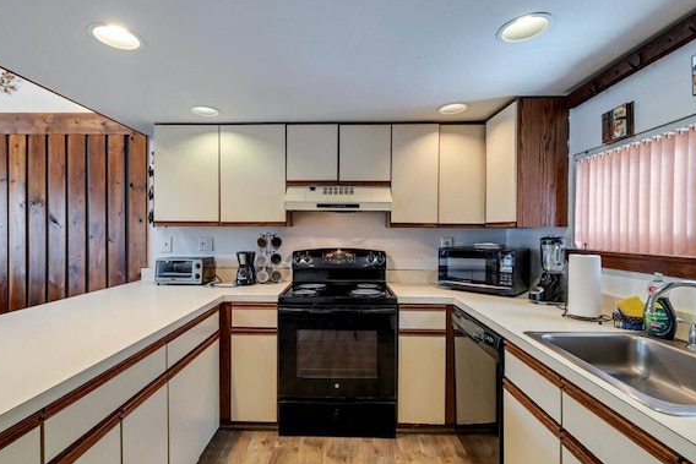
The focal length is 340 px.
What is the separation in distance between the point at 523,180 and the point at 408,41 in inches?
45.5

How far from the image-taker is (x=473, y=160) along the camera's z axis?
250 cm

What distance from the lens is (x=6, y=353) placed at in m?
1.09

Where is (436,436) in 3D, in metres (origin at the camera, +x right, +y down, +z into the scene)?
(0.57, 1.33, 2.21)

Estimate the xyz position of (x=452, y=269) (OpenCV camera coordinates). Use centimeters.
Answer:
(73, 27, 242)

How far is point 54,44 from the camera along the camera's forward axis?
1.42m

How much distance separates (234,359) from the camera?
2.16m

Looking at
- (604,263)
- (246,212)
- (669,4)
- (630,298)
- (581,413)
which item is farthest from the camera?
(246,212)

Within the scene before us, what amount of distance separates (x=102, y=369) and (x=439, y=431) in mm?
2002

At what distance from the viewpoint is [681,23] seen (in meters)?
1.37

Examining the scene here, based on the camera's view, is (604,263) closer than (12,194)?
Yes

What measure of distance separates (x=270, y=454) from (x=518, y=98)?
8.50ft

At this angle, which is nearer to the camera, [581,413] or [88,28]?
[581,413]

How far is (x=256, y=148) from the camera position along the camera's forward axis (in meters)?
2.49

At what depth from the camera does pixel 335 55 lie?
1.55 metres

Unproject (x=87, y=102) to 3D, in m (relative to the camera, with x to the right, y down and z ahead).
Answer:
(-1.61, -0.80, 2.06)

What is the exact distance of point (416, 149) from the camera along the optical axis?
2.50 metres

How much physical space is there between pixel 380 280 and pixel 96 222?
2.40m

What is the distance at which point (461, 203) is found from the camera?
98.5 inches

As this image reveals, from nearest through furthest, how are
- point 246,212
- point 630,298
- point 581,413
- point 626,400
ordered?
point 626,400 → point 581,413 → point 630,298 → point 246,212

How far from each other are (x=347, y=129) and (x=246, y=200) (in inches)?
35.4

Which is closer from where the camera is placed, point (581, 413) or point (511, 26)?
point (581, 413)

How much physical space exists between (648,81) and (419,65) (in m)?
0.99
